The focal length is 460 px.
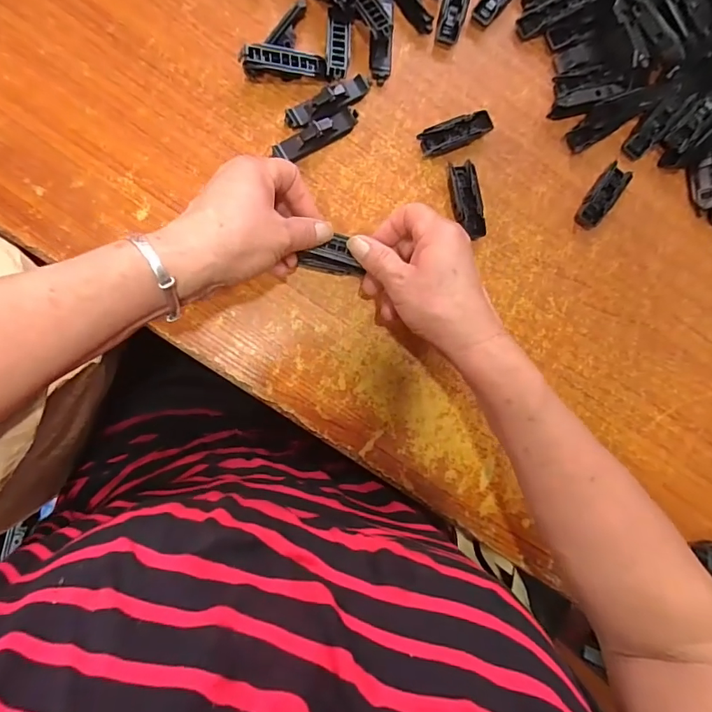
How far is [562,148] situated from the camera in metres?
0.42

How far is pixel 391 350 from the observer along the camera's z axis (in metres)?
0.39

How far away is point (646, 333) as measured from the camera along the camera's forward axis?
43.0cm

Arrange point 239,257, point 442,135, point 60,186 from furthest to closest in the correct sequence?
point 442,135 > point 60,186 > point 239,257

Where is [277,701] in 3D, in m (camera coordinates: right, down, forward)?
(-0.030, 0.129, 0.175)

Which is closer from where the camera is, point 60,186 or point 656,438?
point 60,186

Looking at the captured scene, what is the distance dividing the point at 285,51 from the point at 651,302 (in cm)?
38.6

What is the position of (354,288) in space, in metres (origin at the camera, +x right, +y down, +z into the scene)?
(-0.002, -0.057, 0.381)

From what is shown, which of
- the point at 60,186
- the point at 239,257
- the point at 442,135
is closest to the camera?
the point at 239,257

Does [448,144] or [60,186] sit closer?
[60,186]

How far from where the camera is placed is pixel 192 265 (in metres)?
0.25

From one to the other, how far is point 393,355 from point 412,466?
0.09 meters

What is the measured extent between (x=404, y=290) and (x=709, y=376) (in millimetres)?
319

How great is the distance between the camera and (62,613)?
17.5cm

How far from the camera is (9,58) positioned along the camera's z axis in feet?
1.08

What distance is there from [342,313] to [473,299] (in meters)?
0.12

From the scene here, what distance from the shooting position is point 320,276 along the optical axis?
0.38 m

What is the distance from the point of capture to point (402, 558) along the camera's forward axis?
242 millimetres

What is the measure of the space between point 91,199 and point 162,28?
15.4 cm

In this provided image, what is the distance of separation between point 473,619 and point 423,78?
409 mm

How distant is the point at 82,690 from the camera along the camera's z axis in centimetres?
15.1

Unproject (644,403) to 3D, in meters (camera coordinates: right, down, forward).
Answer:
(0.255, 0.041, 0.427)
